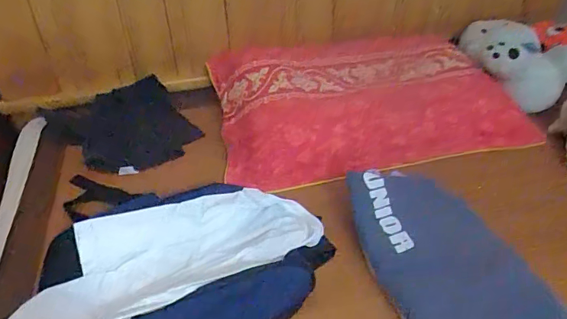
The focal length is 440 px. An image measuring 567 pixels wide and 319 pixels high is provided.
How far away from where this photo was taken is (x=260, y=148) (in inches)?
33.15

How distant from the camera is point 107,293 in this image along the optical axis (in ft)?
1.97

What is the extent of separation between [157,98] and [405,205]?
0.61 meters

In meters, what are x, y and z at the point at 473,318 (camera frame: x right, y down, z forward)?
(0.252, 0.211, 0.578)

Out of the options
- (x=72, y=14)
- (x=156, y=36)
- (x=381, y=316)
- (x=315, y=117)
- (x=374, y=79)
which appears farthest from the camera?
(x=156, y=36)

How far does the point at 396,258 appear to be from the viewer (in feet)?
2.18

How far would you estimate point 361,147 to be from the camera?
0.84 meters

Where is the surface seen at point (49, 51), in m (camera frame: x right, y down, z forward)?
(-0.577, -0.267, 1.074)

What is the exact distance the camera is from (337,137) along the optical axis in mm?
827

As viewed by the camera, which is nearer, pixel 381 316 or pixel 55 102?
pixel 381 316

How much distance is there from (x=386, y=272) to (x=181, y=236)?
31.7 centimetres

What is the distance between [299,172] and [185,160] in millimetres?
235

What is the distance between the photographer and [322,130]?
827mm

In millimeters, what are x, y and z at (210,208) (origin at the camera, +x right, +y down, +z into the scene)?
(-119, 80, 710)

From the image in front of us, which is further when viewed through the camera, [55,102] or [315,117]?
[55,102]

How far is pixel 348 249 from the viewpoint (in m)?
0.70

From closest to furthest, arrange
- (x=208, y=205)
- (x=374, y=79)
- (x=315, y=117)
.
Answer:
1. (x=208, y=205)
2. (x=315, y=117)
3. (x=374, y=79)

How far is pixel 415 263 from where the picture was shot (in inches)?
25.74

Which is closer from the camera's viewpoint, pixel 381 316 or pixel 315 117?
pixel 381 316

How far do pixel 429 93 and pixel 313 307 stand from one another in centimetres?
51.6

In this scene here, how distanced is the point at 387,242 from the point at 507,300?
0.585 feet

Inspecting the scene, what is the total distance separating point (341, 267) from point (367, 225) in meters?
0.08

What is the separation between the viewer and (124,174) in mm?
853
